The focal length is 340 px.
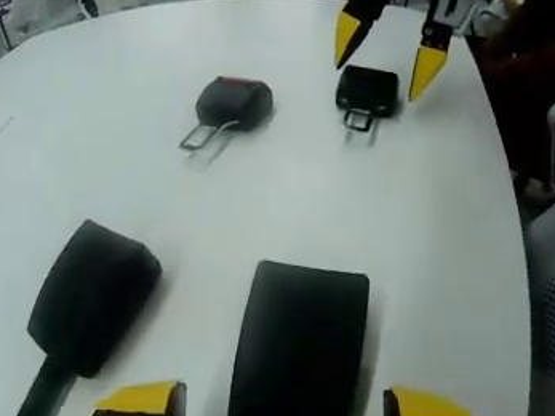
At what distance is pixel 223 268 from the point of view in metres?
0.179

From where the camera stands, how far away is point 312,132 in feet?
0.829

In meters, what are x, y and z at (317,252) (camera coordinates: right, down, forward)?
(0.022, 0.024, 0.182)

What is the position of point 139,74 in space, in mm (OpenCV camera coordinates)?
(-164, -161, 361)

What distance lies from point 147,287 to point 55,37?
0.835 meters

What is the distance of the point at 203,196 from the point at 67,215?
10.6 centimetres

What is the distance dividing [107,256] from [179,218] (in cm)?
6.0

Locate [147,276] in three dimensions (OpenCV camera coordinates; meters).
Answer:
(-0.066, 0.034, 0.162)

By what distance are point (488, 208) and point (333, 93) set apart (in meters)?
0.167

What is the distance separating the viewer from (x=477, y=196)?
0.663ft

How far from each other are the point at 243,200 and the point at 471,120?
21.2 cm

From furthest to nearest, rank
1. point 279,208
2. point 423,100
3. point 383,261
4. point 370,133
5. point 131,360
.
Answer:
1. point 423,100
2. point 370,133
3. point 279,208
4. point 383,261
5. point 131,360

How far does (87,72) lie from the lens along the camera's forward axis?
398mm

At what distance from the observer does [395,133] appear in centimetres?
24.8

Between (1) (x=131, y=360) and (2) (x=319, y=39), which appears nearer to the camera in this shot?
(1) (x=131, y=360)

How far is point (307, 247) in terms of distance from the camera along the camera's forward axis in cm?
18.5

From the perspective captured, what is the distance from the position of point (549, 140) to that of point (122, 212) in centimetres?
74.6

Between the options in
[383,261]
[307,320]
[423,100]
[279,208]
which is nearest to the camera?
[307,320]

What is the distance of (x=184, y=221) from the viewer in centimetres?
20.3

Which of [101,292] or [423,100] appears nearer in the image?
[101,292]

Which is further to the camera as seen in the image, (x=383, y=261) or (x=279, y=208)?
(x=279, y=208)

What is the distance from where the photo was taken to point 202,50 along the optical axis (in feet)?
1.276

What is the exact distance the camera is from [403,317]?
15.3cm
